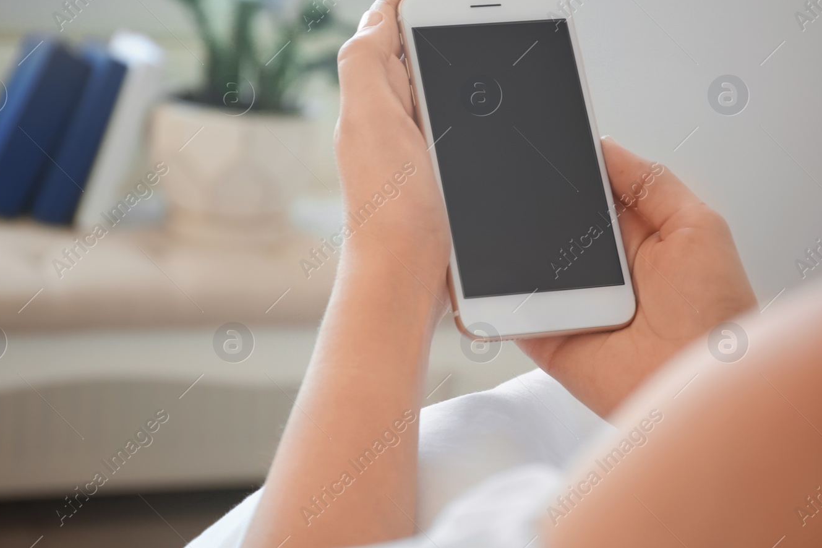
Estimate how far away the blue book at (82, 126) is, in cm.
121.8
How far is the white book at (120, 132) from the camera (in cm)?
122.0
